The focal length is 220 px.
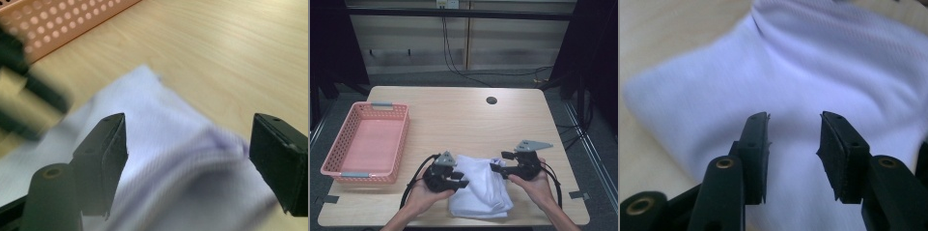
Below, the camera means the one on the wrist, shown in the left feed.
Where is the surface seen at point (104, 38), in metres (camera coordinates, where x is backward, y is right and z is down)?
(-0.353, -0.077, -0.122)

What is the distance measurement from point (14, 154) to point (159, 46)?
0.715 feet

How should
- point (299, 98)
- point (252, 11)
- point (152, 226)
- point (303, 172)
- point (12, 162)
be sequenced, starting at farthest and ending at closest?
point (252, 11), point (12, 162), point (299, 98), point (152, 226), point (303, 172)

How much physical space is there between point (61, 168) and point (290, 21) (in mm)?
331

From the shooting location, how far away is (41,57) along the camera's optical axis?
0.355m

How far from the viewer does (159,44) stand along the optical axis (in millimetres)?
312

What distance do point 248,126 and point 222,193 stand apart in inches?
2.73

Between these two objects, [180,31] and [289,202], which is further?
[180,31]

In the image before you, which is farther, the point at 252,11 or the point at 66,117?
the point at 252,11

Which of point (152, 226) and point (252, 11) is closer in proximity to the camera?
point (152, 226)

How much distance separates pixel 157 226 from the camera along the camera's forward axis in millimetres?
165

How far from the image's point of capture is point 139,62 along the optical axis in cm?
29.6

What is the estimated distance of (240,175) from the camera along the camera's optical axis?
0.173 metres

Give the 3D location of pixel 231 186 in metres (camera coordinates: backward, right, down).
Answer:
(-0.170, 0.062, 0.057)

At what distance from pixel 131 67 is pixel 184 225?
7.98 inches

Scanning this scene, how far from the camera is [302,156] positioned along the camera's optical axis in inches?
2.52

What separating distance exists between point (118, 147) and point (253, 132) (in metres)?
0.058

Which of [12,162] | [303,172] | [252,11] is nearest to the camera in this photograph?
[303,172]

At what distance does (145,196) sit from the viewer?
5.72 inches

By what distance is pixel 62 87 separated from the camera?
299mm

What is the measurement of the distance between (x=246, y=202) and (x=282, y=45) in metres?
0.197

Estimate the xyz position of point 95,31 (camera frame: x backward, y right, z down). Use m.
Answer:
(-0.372, -0.097, -0.140)

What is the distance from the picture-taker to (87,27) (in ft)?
1.221
